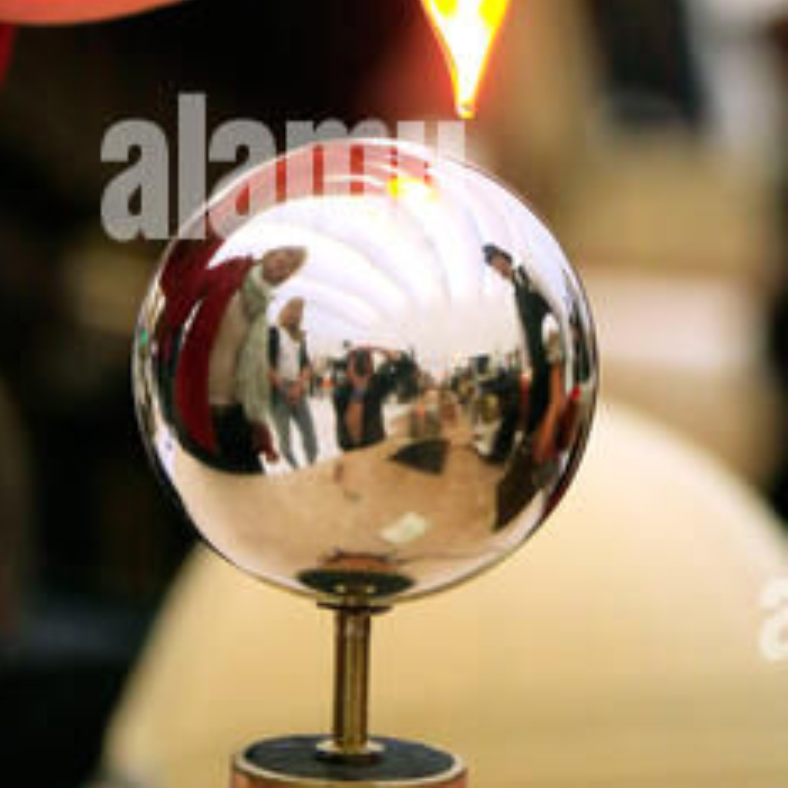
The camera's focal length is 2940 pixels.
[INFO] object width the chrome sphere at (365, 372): 0.100 m
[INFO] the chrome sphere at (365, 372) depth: 0.630 m
